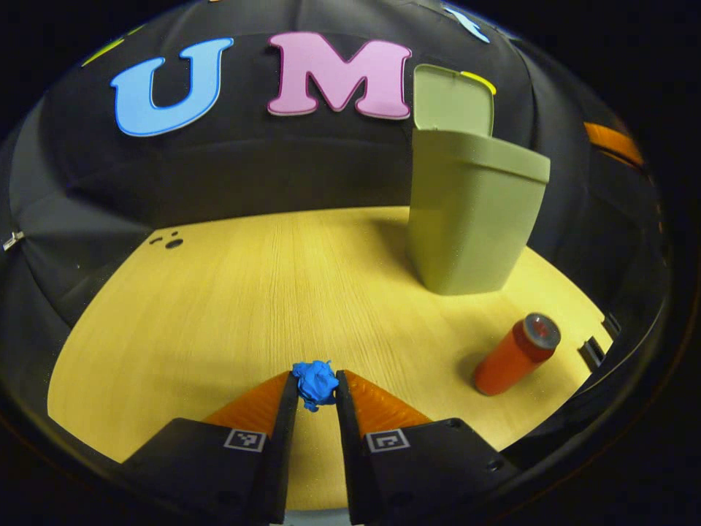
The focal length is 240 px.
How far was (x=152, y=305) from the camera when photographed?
29.0 centimetres

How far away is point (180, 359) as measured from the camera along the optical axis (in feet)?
0.716

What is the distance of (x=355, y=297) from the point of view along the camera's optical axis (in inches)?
13.94

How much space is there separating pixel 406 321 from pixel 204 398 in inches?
11.20

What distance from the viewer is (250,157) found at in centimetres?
47.1

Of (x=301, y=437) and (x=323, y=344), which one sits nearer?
(x=301, y=437)

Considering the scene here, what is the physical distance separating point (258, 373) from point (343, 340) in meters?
0.116

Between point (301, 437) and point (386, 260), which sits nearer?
point (301, 437)

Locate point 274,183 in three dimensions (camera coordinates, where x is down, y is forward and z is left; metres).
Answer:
(-0.235, 0.548, 0.190)

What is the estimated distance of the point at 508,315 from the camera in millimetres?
326

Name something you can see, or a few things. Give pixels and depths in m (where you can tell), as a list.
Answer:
- garbage bin (472, 211): 0.279 m
- pop can (515, 353)
- crumpled paper (316, 382): 0.116 m

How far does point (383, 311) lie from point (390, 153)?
1.544ft

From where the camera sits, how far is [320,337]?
28.3 centimetres

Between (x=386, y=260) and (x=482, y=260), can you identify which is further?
(x=386, y=260)

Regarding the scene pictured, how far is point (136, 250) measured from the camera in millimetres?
442

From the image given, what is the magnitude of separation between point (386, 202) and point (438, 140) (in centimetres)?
39.7

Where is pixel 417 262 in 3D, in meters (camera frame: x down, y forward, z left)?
(-0.001, 0.423, -0.125)

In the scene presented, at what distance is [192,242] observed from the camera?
0.484 metres
